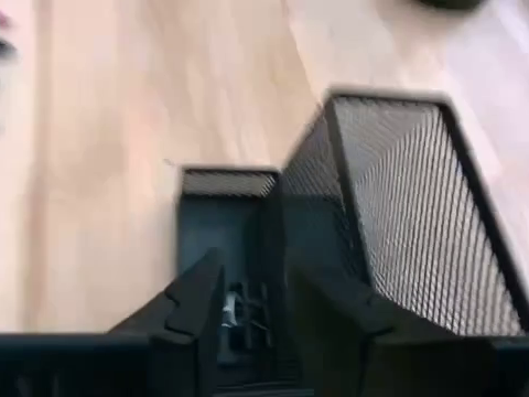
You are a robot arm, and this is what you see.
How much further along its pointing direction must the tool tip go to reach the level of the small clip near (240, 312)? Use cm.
5.8 centimeters
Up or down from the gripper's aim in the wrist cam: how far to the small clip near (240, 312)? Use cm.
Down by 6.5 centimeters
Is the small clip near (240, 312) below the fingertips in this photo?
Yes
